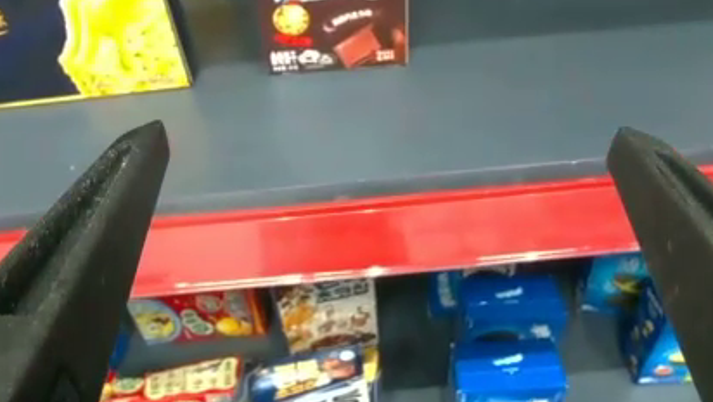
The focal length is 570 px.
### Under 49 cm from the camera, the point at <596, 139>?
Yes

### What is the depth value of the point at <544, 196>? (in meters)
Approximately 0.281 m

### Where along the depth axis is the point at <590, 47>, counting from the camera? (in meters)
Approximately 0.362 m

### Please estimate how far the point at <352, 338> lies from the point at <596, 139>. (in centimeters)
Approximately 36.5 cm

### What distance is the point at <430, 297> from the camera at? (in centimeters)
Approximately 69.2 cm

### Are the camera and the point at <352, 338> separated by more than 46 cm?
Yes

